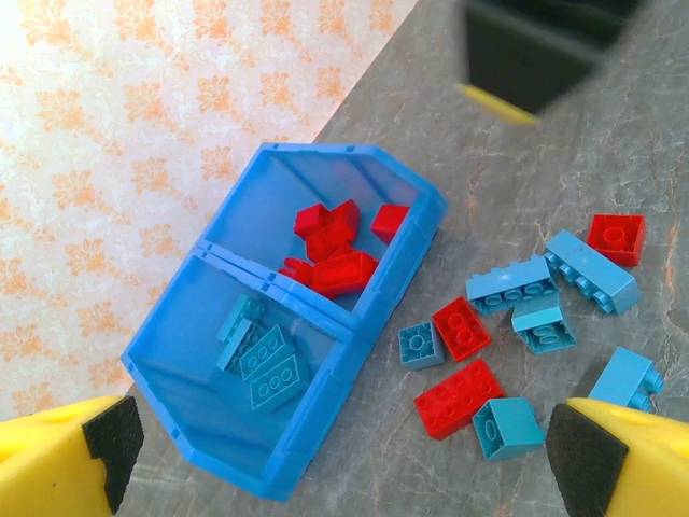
the light blue brick at [506, 424] grip opening (centimetres) ... 4
distance camera to the teal block at [273, 349] (centimetres) ... 46
camera-to-light blue brick at [506, 424] distance (centimetres) ... 28
